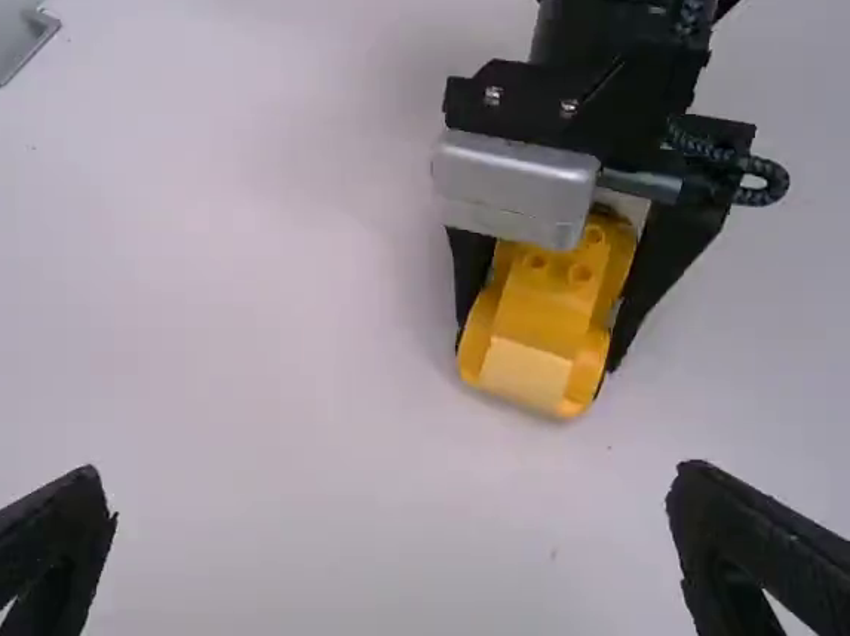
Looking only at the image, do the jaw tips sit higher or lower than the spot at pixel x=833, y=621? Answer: Higher.
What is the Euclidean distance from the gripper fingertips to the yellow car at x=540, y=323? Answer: 13.9 cm.
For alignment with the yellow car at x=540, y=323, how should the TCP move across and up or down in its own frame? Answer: 5.7 cm right; 3.7 cm down.
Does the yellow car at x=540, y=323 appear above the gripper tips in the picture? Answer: Yes.
